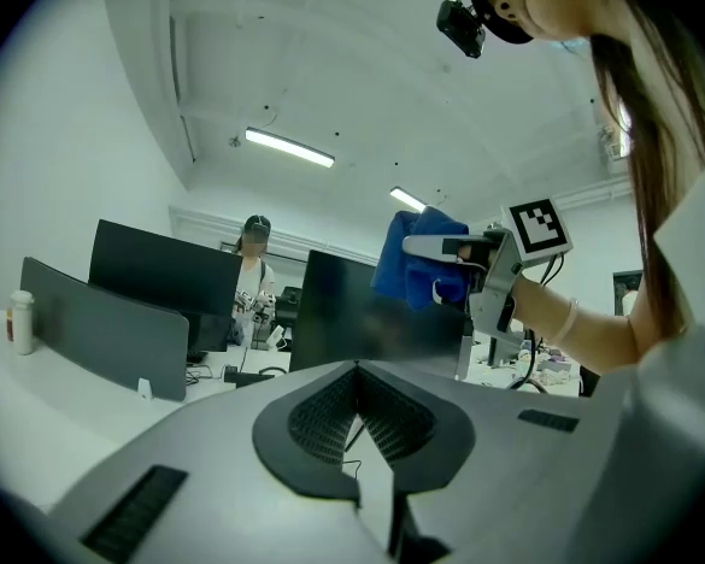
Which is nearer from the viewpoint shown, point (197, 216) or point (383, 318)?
point (383, 318)

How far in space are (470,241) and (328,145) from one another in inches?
120.16

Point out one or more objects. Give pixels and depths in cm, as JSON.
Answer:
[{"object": "cloth", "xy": [424, 264], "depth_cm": 21.7}, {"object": "monitor", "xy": [369, 317], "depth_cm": 44.0}]

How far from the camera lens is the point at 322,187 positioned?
3.340 metres

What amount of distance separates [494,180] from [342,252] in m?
3.014

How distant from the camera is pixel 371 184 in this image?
3.166m

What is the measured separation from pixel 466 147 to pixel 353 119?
1.641 meters

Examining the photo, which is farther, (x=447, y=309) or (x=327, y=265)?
(x=447, y=309)

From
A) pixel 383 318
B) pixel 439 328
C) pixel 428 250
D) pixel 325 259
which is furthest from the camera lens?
pixel 439 328

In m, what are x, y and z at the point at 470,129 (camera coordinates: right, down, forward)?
(1.541, -1.973, 1.673)

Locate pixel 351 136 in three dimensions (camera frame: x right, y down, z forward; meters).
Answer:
(-0.020, -2.097, 2.192)

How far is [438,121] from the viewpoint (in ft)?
5.586

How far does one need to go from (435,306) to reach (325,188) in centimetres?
351.0

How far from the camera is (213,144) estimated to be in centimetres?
217.5

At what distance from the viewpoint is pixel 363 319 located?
432 millimetres

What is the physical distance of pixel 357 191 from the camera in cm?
335.0

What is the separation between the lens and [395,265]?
24.8 centimetres

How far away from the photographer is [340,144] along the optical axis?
2.339 metres
